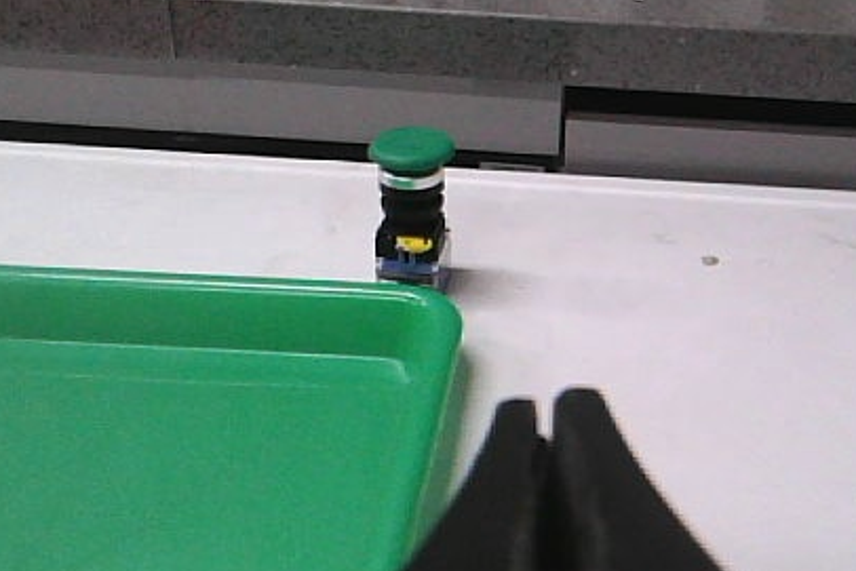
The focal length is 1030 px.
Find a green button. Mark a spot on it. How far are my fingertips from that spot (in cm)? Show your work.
Where the fingertips would meet: pixel (562, 472), depth ~ 11.7 cm
Green button: pixel (405, 150), depth ~ 45.9 cm
Ahead = object depth - fingertip depth = 45.9 - 11.7 = 34.2 cm
Right of the fingertips ~ -6.8 cm
Down from the fingertips ~ -5.0 cm
Total distance = sqrt(ahead**2 + right**2 + down**2) = sqrt(34.2**2 + (-6.8)**2 + (-5.0)**2) = 35.2 cm
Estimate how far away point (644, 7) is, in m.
0.60
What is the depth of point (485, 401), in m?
0.42
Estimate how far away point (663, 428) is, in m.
0.41
